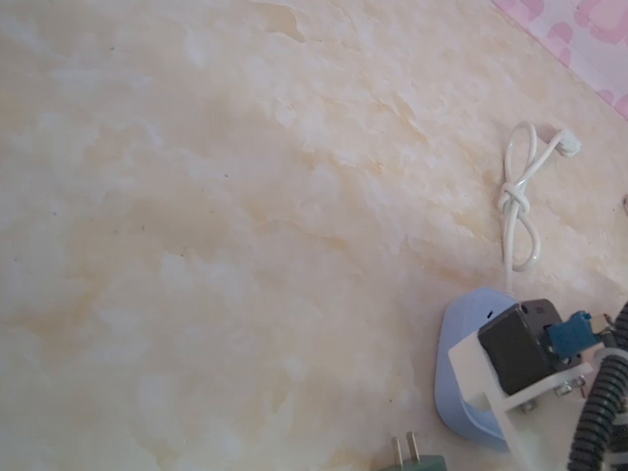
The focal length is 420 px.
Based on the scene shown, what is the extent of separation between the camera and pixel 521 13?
0.531 m

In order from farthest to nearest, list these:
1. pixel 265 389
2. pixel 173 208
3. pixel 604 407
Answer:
1. pixel 173 208
2. pixel 265 389
3. pixel 604 407

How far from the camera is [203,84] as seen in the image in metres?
0.300

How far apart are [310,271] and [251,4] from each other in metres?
0.196

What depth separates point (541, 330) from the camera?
16.3 centimetres

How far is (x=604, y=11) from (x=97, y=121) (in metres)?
0.563

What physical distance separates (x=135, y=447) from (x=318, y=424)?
9.2 centimetres

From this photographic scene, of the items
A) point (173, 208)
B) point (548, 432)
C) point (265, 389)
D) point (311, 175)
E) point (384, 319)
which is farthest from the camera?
point (311, 175)

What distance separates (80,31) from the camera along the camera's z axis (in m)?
0.282

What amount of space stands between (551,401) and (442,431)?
12.2cm

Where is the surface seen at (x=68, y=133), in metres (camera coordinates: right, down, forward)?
(-0.126, -0.048, 0.255)

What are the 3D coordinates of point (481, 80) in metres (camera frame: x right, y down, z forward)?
(0.174, -0.147, 0.433)

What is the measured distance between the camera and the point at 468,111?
405 mm

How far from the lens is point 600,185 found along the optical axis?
1.509 feet

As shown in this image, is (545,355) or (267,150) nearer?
(545,355)

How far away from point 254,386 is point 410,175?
0.651 ft

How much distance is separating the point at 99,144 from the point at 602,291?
0.440m

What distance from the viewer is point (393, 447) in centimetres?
24.8

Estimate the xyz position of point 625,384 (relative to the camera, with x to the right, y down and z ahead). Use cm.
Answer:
(10.9, 4.8, 12.8)

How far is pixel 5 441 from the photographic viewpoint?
0.191 meters

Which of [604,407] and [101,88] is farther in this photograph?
[101,88]

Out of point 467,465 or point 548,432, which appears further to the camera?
point 467,465

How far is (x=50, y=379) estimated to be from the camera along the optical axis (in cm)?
20.5
